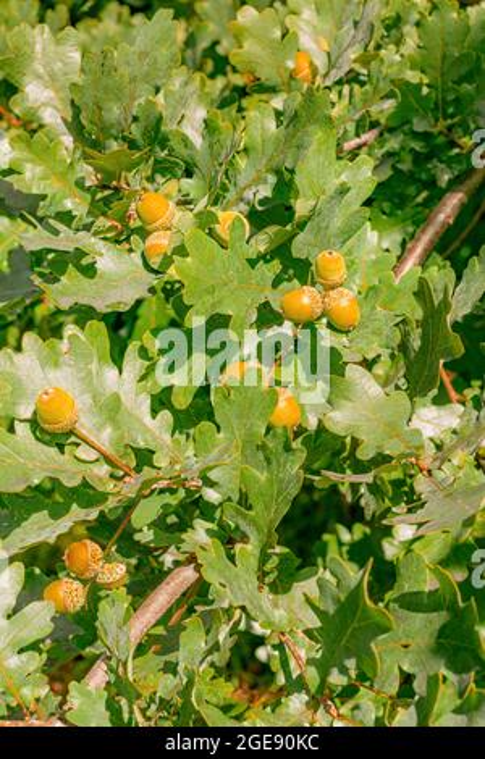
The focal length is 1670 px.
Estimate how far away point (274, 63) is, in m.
0.855
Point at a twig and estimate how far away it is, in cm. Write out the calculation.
Pixel: (149, 616)
Endpoints: (89, 685), (194, 564)
Apparent size = √((194 - 89)² + (685 - 564)²) = 160 px
Actual size ≈ 6.9 cm
Depth = focal length · actual size / apparent size = 1670 · 6.9 / 160 = 72.0 cm
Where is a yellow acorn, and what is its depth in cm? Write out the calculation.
Pixel: (57, 410)
Endpoints: (46, 388), (67, 431)
Apparent size = √((67 - 46)² + (431 - 388)²) = 48 px
Actual size ≈ 2.0 cm
Depth = focal length · actual size / apparent size = 1670 · 2.0 / 48 = 69.6 cm
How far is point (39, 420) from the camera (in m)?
0.695
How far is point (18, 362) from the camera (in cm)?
70.6
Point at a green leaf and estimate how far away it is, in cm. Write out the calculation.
Pixel: (125, 76)
Endpoints: (84, 126), (172, 12)
Apparent size = √((172 - 84)² + (126 - 12)²) = 144 px
Actual size ≈ 6.6 cm
Depth = focal length · actual size / apparent size = 1670 · 6.6 / 144 = 76.5 cm
